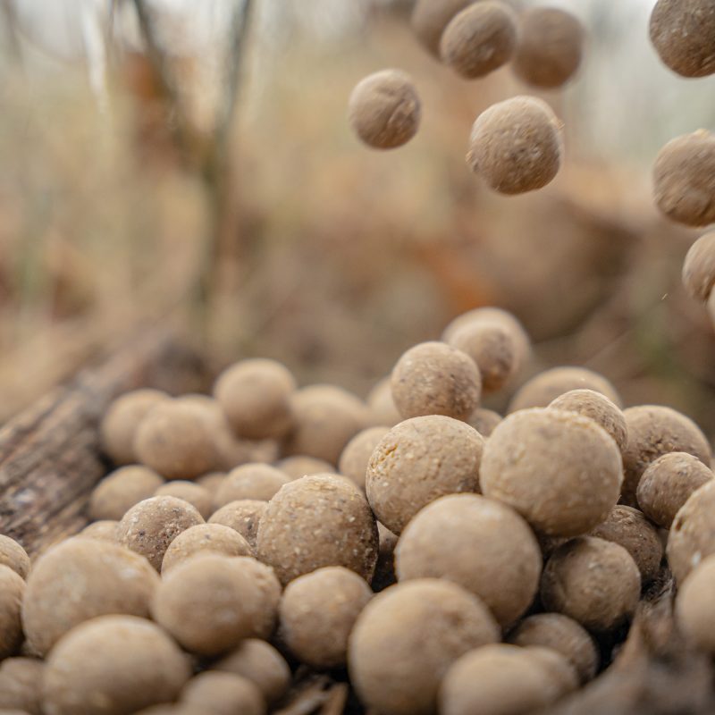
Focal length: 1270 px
Question: When you look at this picture and think about how far things are from the camera, which would you say is nearer, point 458,610 or point 308,531?
Answer: Point 458,610

Question: How much is the distance from point 458,610 to the round bait ball near 474,551 (meters)?
Answer: 0.009 m

Question: What's the straight distance from point 308,531 over to point 464,551 (meters)?
Answer: 0.030 m

